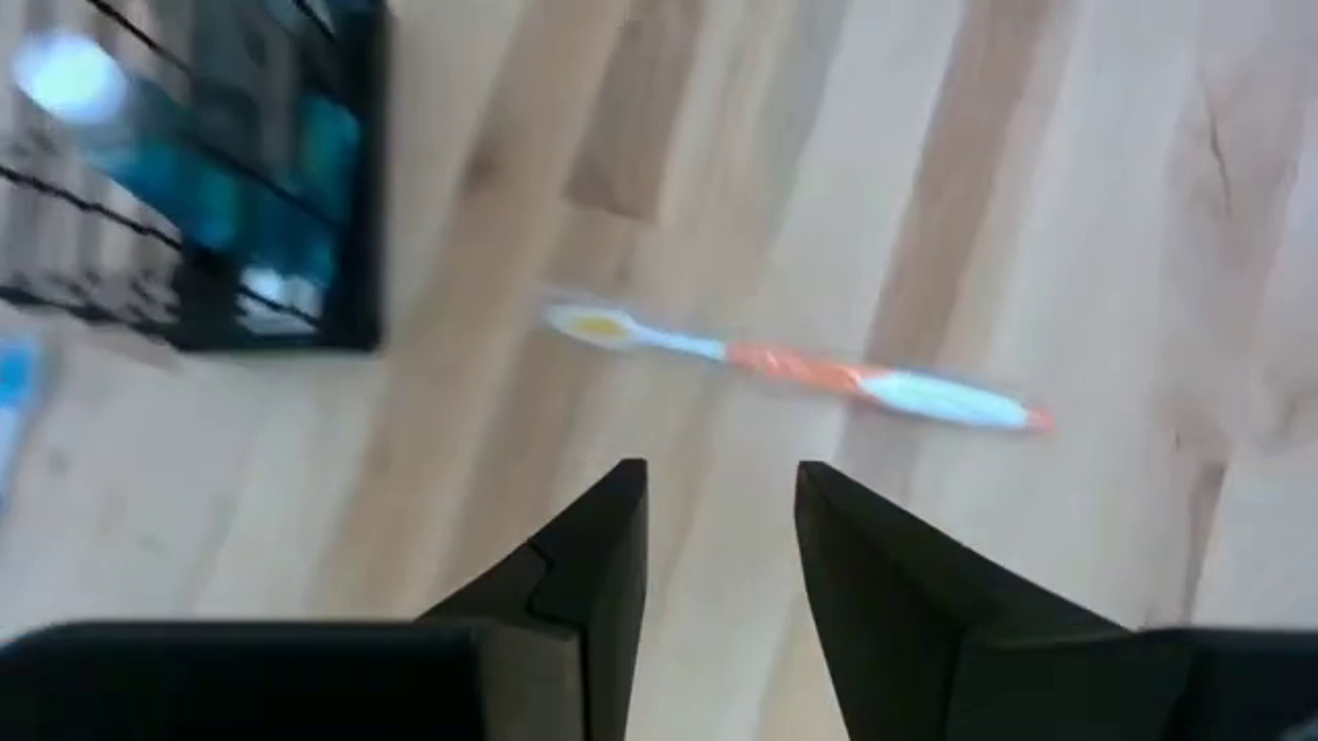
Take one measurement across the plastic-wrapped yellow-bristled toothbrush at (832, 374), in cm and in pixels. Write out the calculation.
Actual size ~ 19.3 cm
Edges: (547, 312), (1051, 423)
Size in the image = sqrt((1051 - 547)**2 + (423 - 312)**2) = 516 px
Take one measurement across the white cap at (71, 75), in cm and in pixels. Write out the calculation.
Actual size ~ 2.2 cm
Edges: (46, 111), (94, 44)
Size in the image = sqrt((94 - 46)**2 + (111 - 44)**2) = 82 px
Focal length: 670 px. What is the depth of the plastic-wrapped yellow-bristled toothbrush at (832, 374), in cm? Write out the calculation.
Depth = focal length * actual size / size in the image = 670 * 19.3 / 516 = 25.1 cm
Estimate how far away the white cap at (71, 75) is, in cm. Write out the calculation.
Depth = focal length * actual size / size in the image = 670 * 2.2 / 82 = 18.0 cm
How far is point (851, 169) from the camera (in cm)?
26.1
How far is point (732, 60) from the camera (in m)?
0.271
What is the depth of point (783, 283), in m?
0.257
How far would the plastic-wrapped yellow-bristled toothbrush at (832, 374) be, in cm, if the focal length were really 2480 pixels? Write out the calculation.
Depth = focal length * actual size / size in the image = 2480 * 19.3 / 516 = 92.8 cm
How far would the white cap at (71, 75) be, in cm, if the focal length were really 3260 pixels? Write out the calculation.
Depth = focal length * actual size / size in the image = 3260 * 2.2 / 82 = 87.5 cm
